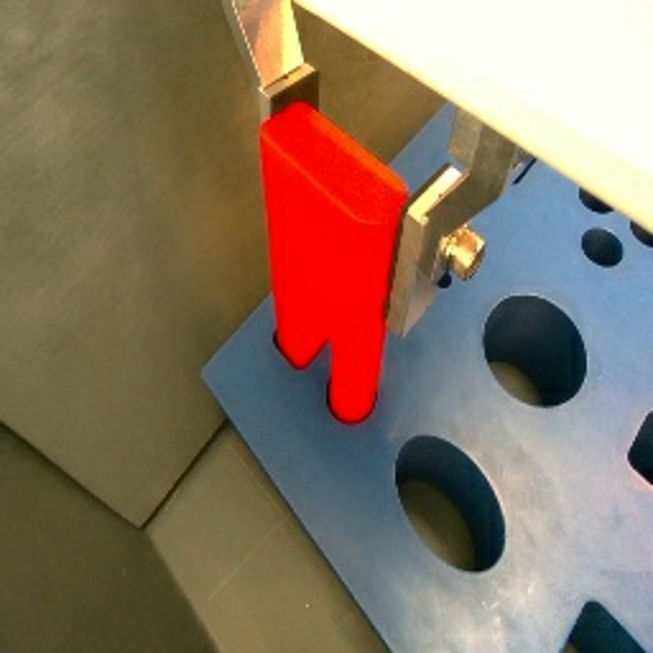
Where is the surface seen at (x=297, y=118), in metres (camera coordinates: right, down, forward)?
(-0.007, -0.049, 0.124)

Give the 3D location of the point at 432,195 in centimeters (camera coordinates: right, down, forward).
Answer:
(3.1, -2.7, 10.8)

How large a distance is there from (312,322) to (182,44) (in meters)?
0.139

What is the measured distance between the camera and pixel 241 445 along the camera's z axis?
22.5cm

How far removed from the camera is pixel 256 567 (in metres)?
0.198

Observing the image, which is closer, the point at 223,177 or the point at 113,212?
the point at 113,212

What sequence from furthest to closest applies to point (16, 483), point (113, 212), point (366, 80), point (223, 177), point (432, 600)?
1. point (366, 80)
2. point (223, 177)
3. point (113, 212)
4. point (16, 483)
5. point (432, 600)

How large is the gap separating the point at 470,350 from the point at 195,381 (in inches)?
5.54

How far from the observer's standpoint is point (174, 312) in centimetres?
21.0

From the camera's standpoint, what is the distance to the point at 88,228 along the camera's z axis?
19.0cm

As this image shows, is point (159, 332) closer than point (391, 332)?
No

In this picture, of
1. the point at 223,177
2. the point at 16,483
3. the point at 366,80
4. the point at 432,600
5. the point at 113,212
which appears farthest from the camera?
the point at 366,80

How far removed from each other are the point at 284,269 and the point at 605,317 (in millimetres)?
142

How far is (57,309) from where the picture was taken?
18.5cm

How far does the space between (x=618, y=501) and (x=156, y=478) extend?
20.5cm

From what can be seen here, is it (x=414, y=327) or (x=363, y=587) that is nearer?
(x=363, y=587)

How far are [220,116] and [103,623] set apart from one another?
0.186m

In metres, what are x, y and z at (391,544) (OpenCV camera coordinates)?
(0.028, 0.062, 0.152)

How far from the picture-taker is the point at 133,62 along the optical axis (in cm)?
19.6

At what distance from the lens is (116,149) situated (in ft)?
0.636

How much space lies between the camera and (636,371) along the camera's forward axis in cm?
16.3

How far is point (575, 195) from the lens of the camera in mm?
205

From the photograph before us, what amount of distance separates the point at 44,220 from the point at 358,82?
0.188 m
